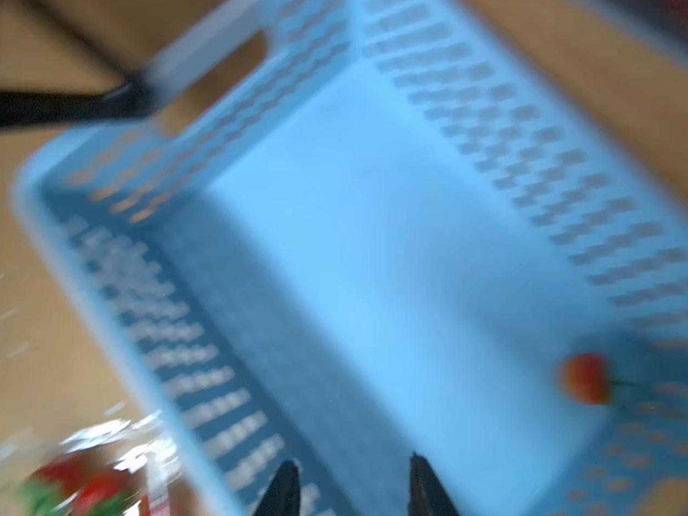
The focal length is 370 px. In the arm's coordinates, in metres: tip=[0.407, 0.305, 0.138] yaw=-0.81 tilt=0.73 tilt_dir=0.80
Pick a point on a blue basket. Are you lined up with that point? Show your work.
Blue basket: at (339, 271)
Going straight down, the gripper lands at: (349, 422)
Gap right in the image ≈ -0.006 m
Gap up in the image ≈ 0.087 m
Image right, in the arm's axes = (cos(yaw), sin(yaw)) = (cos(-0.81), sin(-0.81)) = (0.689, -0.724)
Image up, in the arm's axes = (-sin(yaw), cos(yaw)) = (0.724, 0.689)
Move = gap right * image right + gap up * image up = -0.006 * (0.689, -0.724) + 0.087 * (0.724, 0.689) = (0.059, 0.064) m
Goal = tip + move = (0.407, 0.305) + (0.059, 0.064) = (0.466, 0.369) m
Length of the move = sqrt(0.059^2 + 0.064^2) = 0.087 m
Lined up (within 0.02 m)? 0.087 >= 0.02, so no
